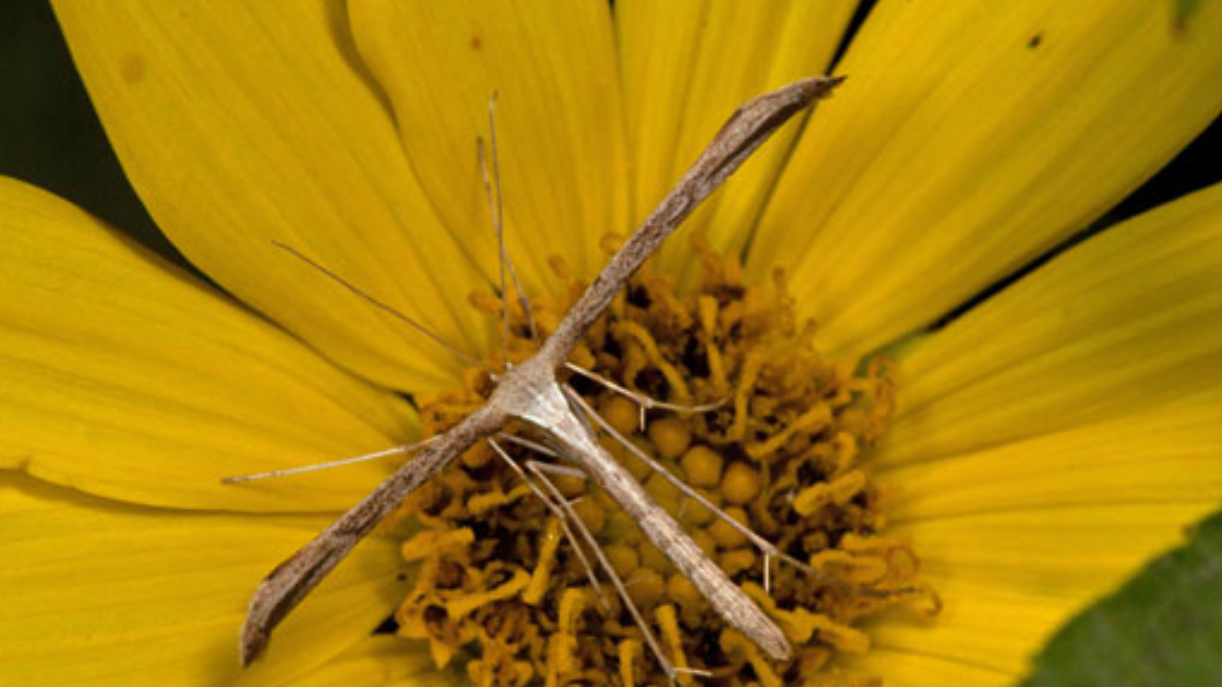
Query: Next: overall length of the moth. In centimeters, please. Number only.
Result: 2
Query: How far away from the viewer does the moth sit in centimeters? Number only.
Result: 8
